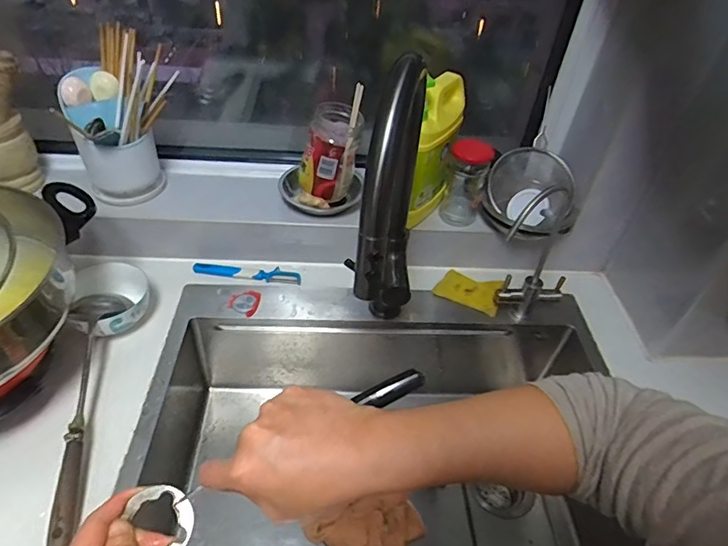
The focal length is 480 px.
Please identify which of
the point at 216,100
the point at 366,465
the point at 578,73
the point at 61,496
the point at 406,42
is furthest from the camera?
the point at 216,100

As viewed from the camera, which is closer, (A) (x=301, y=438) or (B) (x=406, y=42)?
(A) (x=301, y=438)

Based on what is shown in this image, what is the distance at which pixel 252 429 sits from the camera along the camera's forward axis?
0.322 metres

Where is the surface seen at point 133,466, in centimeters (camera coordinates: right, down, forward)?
(-28.3, 23.8, 59.5)

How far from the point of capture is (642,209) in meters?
0.831

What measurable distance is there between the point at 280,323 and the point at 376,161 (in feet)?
1.409

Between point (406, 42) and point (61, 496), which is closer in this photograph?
point (61, 496)

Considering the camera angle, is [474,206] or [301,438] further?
[474,206]

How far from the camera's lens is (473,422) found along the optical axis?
0.339m

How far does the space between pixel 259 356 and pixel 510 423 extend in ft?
1.928

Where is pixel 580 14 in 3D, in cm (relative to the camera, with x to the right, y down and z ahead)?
(32.2, -38.5, 72.1)

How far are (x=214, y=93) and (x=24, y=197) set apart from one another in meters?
0.680

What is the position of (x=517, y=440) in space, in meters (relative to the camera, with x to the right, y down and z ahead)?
(0.107, 0.116, 0.337)

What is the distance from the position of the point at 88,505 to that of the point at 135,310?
258 mm

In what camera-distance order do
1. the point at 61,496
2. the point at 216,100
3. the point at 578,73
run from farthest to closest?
1. the point at 216,100
2. the point at 578,73
3. the point at 61,496

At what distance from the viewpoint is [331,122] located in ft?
2.682

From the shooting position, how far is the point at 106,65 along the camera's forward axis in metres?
0.764

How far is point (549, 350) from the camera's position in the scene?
86.8 centimetres

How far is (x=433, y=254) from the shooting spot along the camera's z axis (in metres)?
0.871

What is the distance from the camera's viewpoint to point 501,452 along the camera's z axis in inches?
13.17

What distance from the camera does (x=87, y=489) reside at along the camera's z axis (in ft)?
1.821

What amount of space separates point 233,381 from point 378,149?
0.620 metres

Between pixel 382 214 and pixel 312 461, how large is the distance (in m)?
0.218
